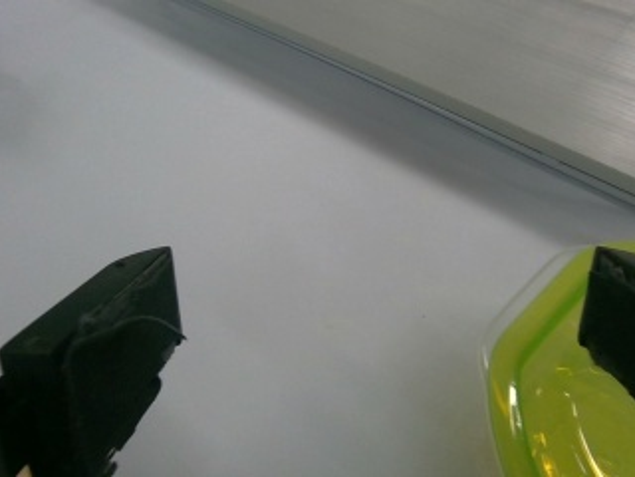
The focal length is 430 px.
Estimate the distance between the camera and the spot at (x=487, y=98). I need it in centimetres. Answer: 23.0 cm
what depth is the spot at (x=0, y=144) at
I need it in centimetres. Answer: 26.8 cm
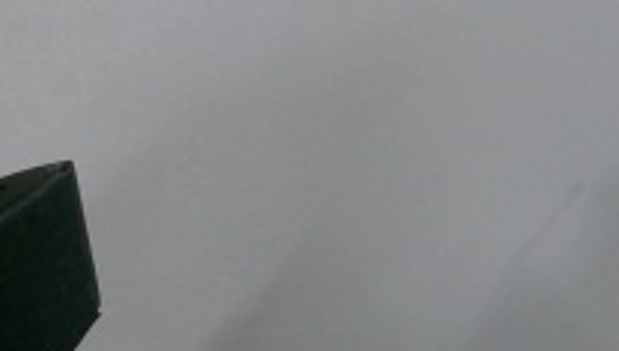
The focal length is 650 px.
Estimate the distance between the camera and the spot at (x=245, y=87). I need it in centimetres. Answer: 15.4 cm
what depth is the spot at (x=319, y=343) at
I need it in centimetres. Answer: 12.3 cm
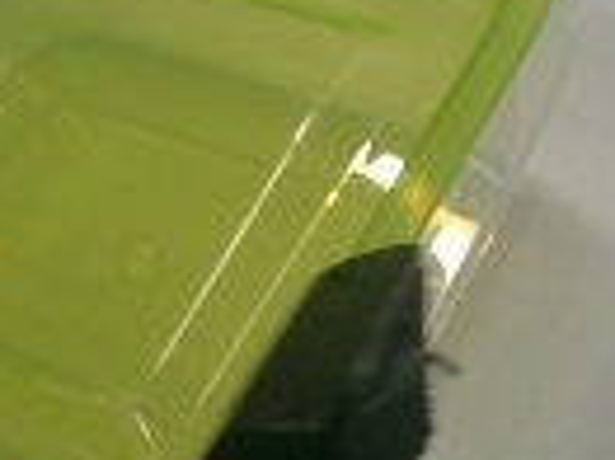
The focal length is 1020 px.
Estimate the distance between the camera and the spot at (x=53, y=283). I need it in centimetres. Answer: 20.8 cm
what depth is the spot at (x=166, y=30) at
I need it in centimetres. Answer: 22.7 cm
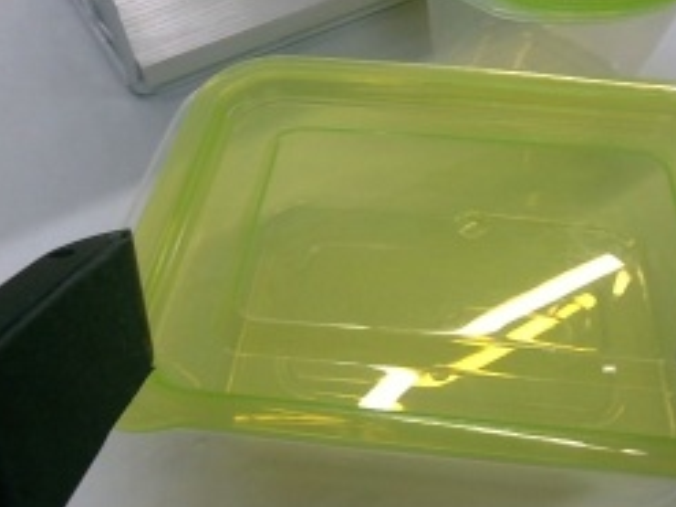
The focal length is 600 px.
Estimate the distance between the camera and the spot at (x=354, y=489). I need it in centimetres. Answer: 15.0 cm
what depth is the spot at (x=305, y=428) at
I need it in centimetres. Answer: 12.3 cm
